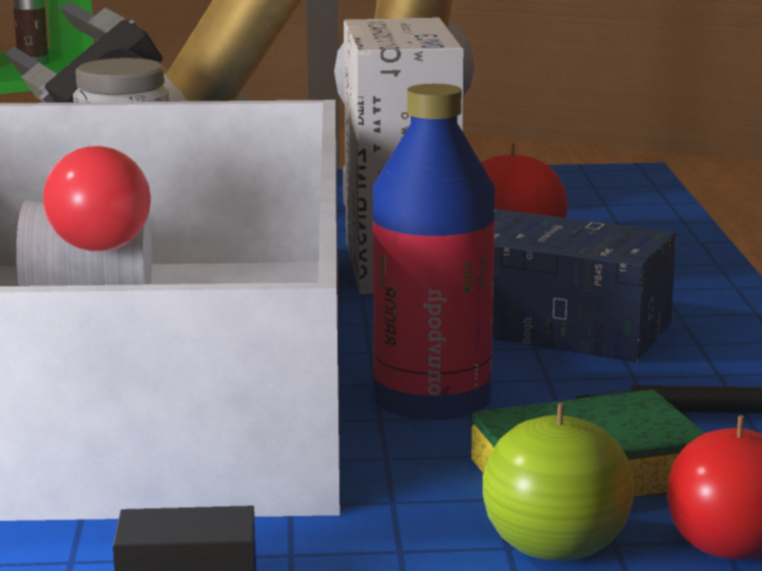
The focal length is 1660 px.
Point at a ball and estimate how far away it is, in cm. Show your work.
Location: (96, 198)
Edges: (48, 174), (145, 222)
Apparent span = √((145 - 48)² + (222 - 174)²) = 108 px
Physical span ≈ 6.6 cm
Depth = focal length · physical span / apparent span = 1660 · 6.6 / 108 = 101.4 cm
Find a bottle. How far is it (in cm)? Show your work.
Location: (432, 266)
Edges: (433, 84), (433, 419)
Apparent span = 419 - 84 = 335 px
Physical span ≈ 18.8 cm
Depth = focal length · physical span / apparent span = 1660 · 18.8 / 335 = 93.2 cm
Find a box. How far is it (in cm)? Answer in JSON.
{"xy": [581, 285], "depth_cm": 102.0}
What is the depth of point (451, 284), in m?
0.914
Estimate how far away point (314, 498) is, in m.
0.826
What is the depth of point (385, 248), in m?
0.920
